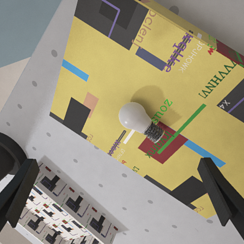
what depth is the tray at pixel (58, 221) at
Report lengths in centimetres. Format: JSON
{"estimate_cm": 44.8}
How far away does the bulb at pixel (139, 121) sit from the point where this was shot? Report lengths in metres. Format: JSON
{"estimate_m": 0.150}
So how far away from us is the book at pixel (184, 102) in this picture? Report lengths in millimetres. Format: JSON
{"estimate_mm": 148}
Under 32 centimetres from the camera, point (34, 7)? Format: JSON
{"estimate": false}
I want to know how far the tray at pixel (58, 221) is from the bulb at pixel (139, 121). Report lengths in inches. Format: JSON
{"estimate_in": 16.3}
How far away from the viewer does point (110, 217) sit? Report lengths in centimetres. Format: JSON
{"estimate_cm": 35.5}
